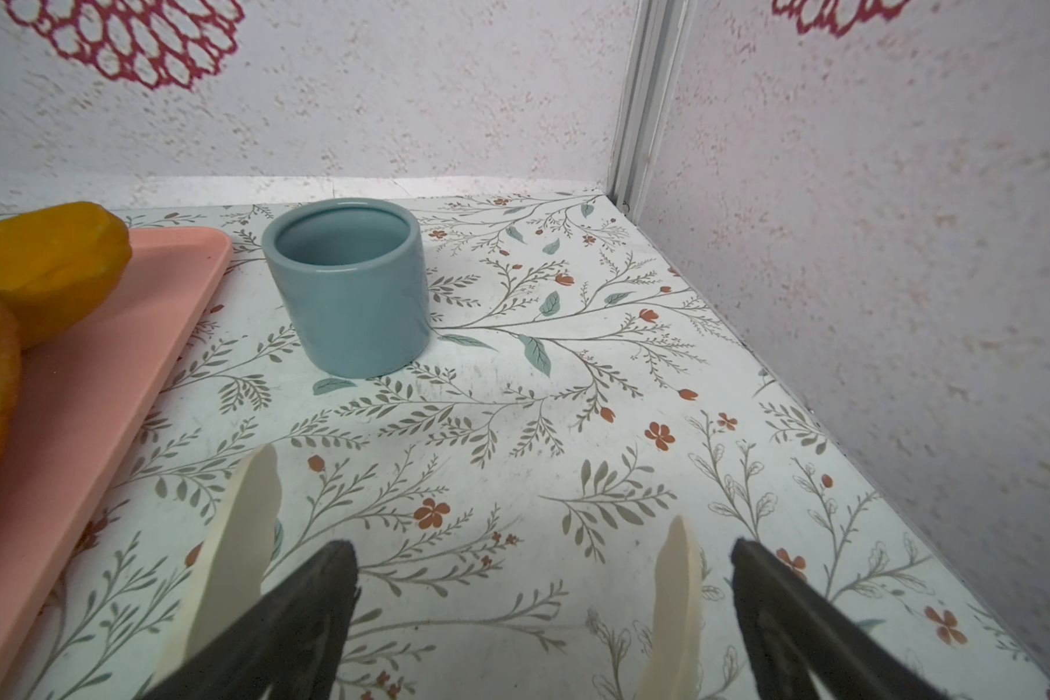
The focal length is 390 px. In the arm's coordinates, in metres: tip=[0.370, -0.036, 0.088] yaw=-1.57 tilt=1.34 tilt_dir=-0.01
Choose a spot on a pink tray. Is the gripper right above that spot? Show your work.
Pink tray: at (96, 373)
Spot straight below the gripper: (528, 659)
Gap right in the image ~ -0.238 m
Gap up in the image ~ 0.114 m
Image right, in the arm's axes = (cos(yaw), sin(yaw)) = (cos(-1.57), sin(-1.57)) = (0.001, -1.000)
Image up, in the arm's axes = (-sin(yaw), cos(yaw)) = (1.000, 0.001)
Move = gap right * image right + gap up * image up = -0.238 * (0.001, -1.000) + 0.114 * (1.000, 0.001) = (0.114, 0.238) m
New position = tip + move = (0.370, -0.036) + (0.114, 0.238) = (0.484, 0.202) m
Distance to move = sqrt(0.114**2 + 0.238**2) = 0.264 m
Lined up (within 0.02 m)? 0.264 >= 0.02, so no
